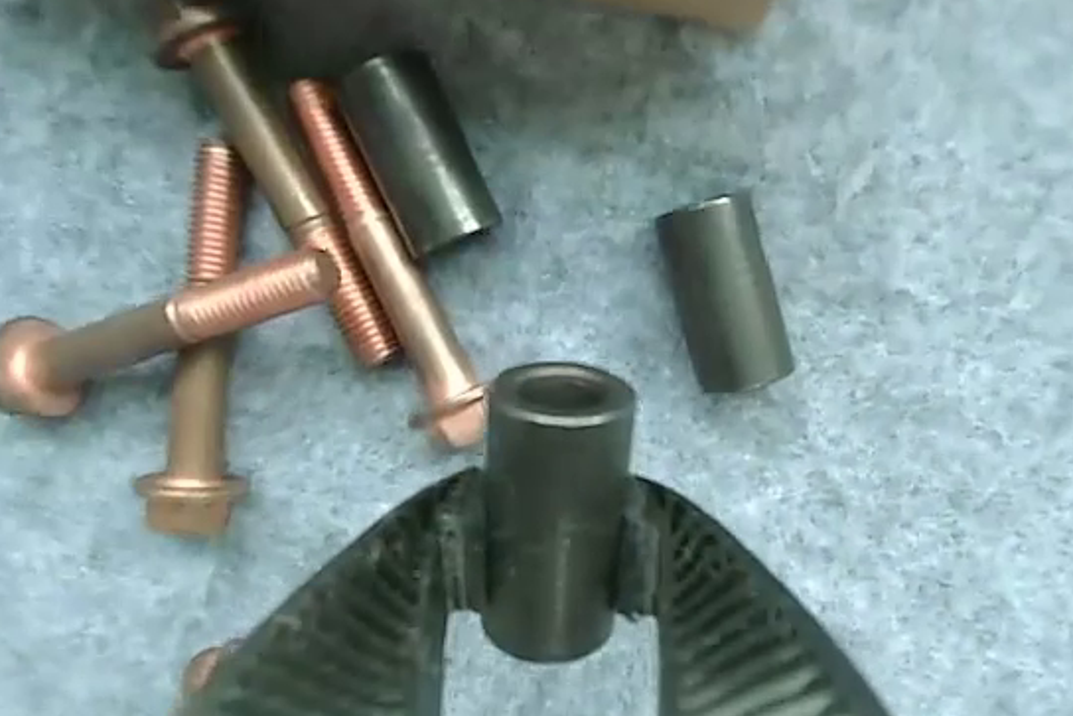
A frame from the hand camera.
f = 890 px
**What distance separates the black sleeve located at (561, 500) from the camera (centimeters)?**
I'd estimate 10.7 cm.

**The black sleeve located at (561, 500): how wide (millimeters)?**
About 17 mm.

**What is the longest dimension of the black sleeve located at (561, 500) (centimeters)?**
It's 3.8 cm long.

